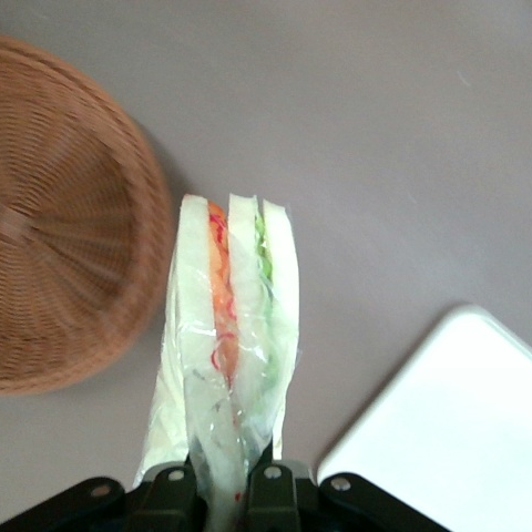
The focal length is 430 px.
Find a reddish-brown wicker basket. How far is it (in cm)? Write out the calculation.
Location: (54, 213)
Edges: (54, 57), (54, 388)
Size in the image = 388 - 57 = 331 px
True size ~ 27.0 cm
Distance from the camera = focal length * true size / size in the image = 430 * 27.0 / 331 = 35.1 cm
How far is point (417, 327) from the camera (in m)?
0.45
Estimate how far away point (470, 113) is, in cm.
41.6
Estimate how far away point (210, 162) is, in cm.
40.3
